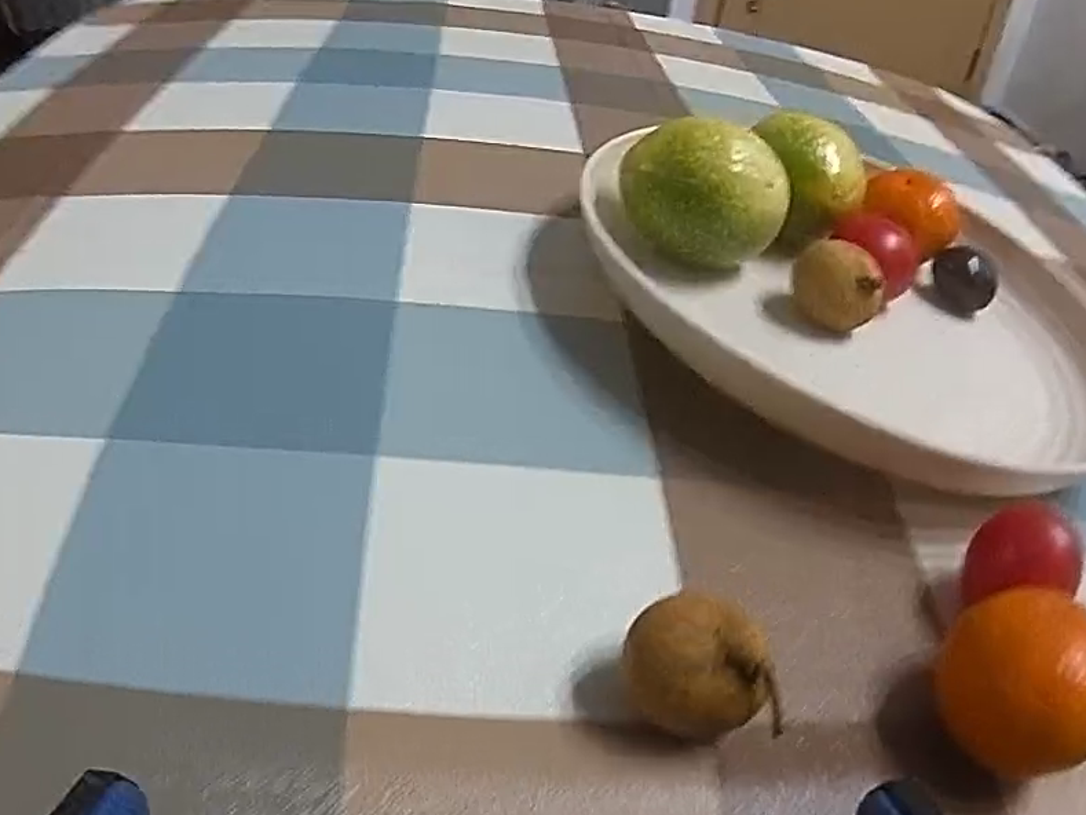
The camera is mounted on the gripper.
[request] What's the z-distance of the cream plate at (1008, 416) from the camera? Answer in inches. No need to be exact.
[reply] ~10in
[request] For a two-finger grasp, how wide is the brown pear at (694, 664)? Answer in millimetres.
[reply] ~29mm
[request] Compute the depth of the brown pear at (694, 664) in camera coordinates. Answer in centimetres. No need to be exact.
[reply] ~16cm
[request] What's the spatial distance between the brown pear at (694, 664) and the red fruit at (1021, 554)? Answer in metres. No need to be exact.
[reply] ~0.10m
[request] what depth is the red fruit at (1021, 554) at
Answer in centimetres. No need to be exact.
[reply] ~18cm
